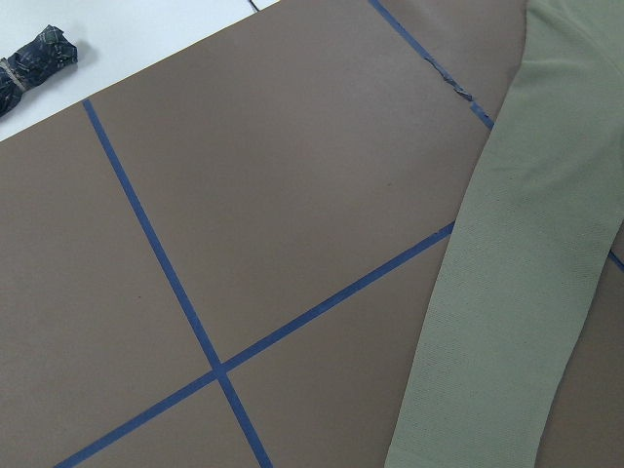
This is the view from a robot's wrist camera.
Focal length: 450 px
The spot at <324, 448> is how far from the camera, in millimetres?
Somewhere near 416 mm.
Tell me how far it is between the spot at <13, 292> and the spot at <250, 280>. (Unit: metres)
It's about 0.263 m.
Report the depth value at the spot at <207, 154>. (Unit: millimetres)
It's roughly 544 mm from the lens.
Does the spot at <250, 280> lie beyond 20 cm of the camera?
Yep
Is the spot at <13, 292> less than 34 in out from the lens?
Yep
